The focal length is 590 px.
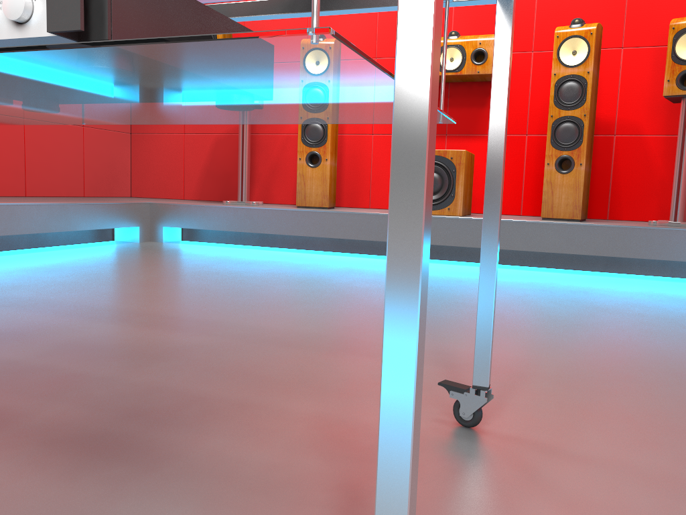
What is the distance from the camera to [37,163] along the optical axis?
388 cm

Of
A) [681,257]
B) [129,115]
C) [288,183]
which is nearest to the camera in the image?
[129,115]

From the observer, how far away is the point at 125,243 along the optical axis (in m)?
3.62

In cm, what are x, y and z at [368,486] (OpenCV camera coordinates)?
(3, 29, 75)

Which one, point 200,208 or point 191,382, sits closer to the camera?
point 191,382

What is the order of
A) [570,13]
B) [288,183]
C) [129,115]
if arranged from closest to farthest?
[129,115] < [570,13] < [288,183]

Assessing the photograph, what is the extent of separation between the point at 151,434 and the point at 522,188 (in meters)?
3.25

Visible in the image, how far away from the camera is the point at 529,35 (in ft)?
11.9

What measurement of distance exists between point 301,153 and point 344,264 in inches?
37.4

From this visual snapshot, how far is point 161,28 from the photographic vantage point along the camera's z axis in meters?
0.61

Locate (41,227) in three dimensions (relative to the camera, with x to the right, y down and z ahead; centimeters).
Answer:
(-151, -15, 297)

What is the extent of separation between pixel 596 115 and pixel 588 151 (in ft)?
1.75

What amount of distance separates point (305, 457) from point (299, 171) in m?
2.92

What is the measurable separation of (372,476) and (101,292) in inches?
58.8

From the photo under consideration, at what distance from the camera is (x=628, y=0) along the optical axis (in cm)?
342

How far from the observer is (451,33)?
141 inches

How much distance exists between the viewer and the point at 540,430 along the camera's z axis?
0.95 meters

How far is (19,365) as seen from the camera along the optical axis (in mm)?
1174

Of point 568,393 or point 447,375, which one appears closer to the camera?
point 568,393

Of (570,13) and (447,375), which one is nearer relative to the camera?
(447,375)

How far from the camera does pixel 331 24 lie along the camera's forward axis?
4.04 m

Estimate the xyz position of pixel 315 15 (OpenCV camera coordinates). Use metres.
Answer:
(-0.02, -0.18, 0.43)

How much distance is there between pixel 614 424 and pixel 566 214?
234cm
